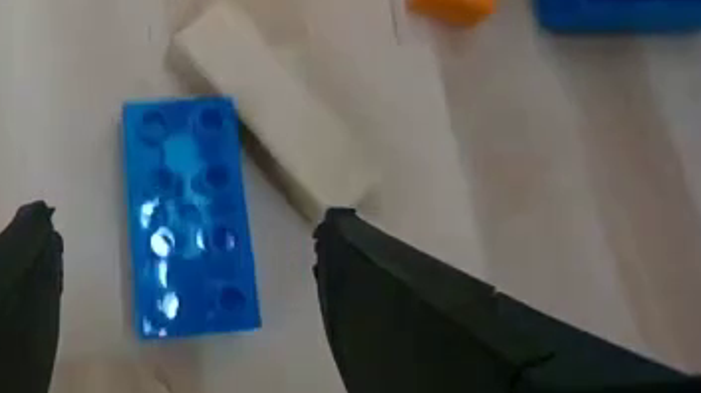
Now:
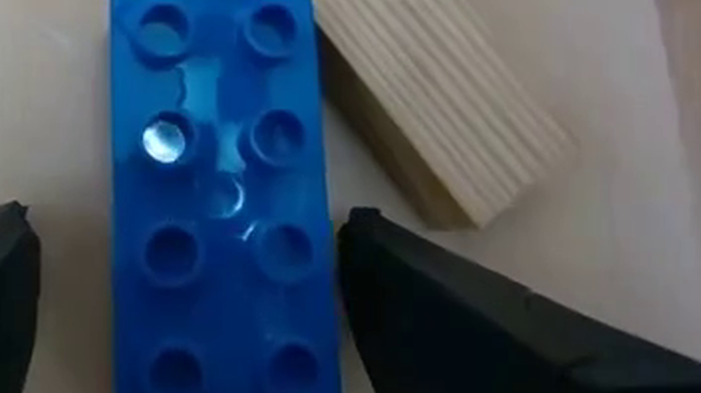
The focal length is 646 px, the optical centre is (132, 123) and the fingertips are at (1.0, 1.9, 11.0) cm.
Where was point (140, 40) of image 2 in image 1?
[141, 131]
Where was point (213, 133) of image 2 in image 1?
[181, 178]
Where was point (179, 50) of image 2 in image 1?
[162, 135]
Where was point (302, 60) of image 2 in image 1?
[228, 137]
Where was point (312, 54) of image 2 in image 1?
[234, 133]
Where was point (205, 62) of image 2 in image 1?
[175, 141]
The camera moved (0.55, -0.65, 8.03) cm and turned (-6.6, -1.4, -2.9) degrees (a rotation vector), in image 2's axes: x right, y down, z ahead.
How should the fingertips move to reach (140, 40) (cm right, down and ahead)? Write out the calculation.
Match in image 1: (141, 131)
Lens distortion: small, but the parallax is too slight for a reliable depth
Depth by eye ≈ 9.2 cm
Right of the camera = (x − centre x) × depth / focal length = (140 − 132) × 9.2 / 646 = 0.1 cm
Down from the camera = (y − centre y) × depth / focal length = (40 − 123) × 9.2 / 646 = -1.2 cm
From the fingertips = (right, down, depth) − fingertips = (0.1, -1.2, 9.2) − (1.0, 1.9, 11.0) = (-0.9, -3.1, -1.8) cm
Between the fingers? no
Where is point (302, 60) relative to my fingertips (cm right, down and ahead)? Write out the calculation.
Match in image 1: (228, 137)
Lens distortion: small
Without the rotation = (228, 137) rotated by (6.6, 1.4, 2.9) degrees = (246, 68)
Shift in x = 246 − 302 = -56 px
Pixels from centre = 246 − 132 = 114 px
Depth = (focal length × move right − pixels from centre × move ahead) / shift = (646 × 0.55 − 114 × 8.03) / (-56) = (355.3 − 915.42) / (-56) = -560.12 / (-56) = 10.0 cm
Right of the camera = (x − centre x) × depth / focal length = (302 − 132) × 10.0 / 646 = 2.6 cm
Down from the camera = (y − centre y) × depth / focal length = (60 − 123) × 10.0 / 646 = -1.0 cm
From the fingertips = (right, down, depth) − fingertips = (2.6, -1.0, 10.0) − (1.0, 1.9, 11.0) = (1.6, -2.9, -1.0) cm
Between the fingers? no
